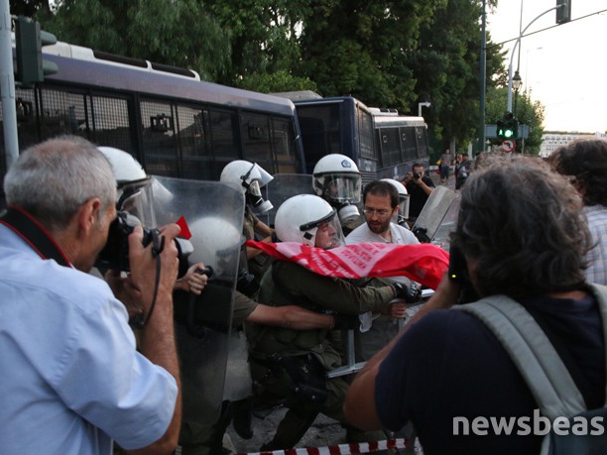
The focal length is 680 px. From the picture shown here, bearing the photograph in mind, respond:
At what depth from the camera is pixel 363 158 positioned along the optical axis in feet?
48.4

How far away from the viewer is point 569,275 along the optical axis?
1.56m

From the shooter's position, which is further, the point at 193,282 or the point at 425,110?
the point at 425,110

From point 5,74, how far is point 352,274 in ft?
13.5

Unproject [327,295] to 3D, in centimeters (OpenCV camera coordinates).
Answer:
(12, 33, 325)

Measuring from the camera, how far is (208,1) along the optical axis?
17280 millimetres

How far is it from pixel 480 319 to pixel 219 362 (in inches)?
46.5

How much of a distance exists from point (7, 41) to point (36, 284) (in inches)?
200

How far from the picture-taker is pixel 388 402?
61.1 inches

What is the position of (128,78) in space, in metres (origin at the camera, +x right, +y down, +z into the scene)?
(-2.00, -1.70, 7.67)

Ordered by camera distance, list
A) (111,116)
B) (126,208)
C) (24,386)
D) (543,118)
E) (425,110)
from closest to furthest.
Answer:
(24,386)
(126,208)
(111,116)
(425,110)
(543,118)

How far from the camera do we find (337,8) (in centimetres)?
2283

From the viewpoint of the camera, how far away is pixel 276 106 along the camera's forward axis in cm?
1093

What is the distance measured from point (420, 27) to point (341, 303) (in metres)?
26.4

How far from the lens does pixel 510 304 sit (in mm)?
1506

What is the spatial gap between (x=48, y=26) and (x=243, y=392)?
11228mm

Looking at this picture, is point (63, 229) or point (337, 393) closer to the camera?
point (63, 229)

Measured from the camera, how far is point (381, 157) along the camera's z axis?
675 inches

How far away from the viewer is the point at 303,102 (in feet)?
46.1

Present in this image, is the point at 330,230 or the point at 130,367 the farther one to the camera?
the point at 330,230

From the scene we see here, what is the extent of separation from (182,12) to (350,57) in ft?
33.7

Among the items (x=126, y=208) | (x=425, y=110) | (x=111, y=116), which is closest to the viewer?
(x=126, y=208)

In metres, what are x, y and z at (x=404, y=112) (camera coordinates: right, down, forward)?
(4.26, -4.87, 28.62)
